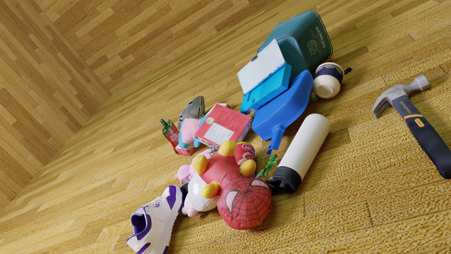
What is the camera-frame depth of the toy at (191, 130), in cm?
118.5
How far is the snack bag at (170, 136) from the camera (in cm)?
125.6
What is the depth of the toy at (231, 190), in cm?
74.9
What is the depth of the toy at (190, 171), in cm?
100.5
